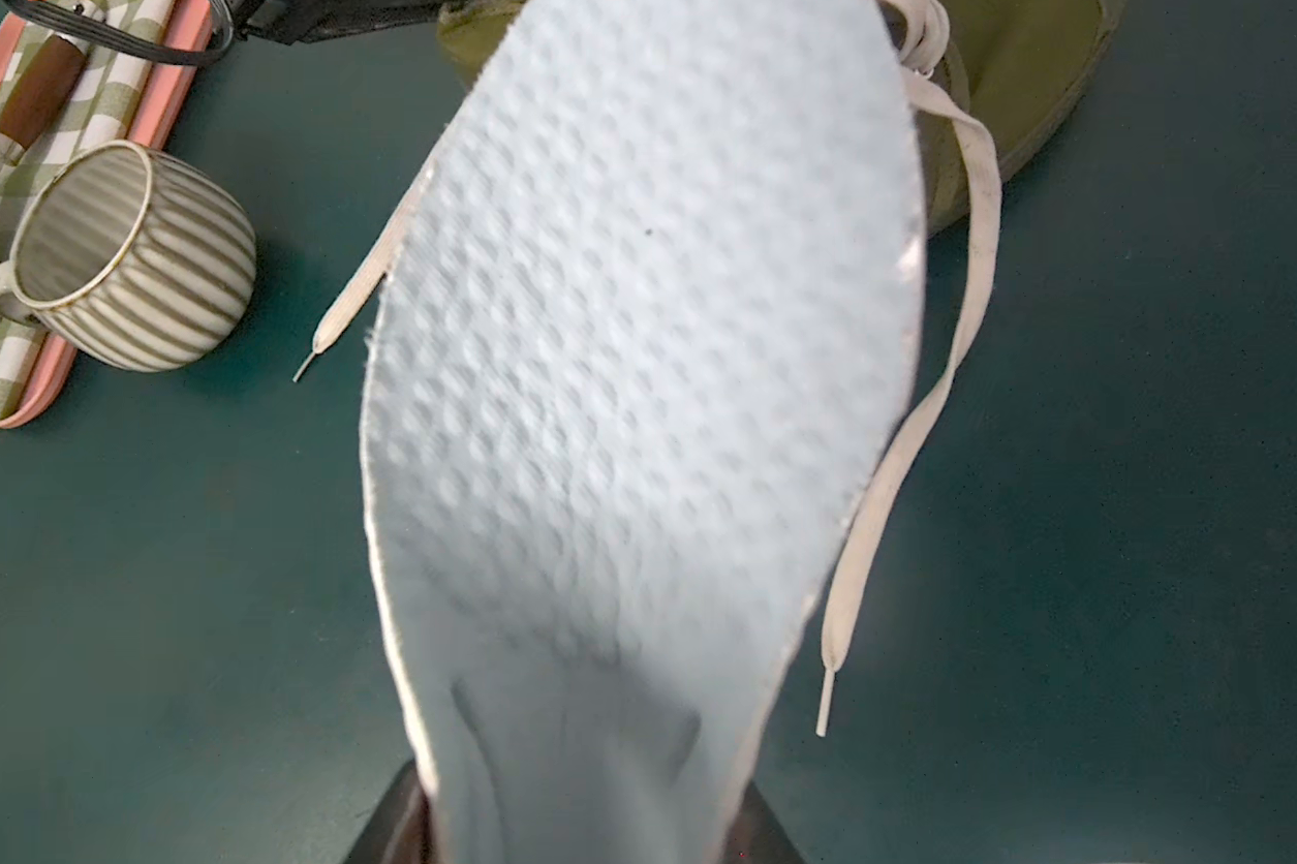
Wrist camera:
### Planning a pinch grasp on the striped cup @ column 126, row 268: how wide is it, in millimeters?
117 millimeters

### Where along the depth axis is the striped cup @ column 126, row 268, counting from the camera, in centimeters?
32.1 centimeters

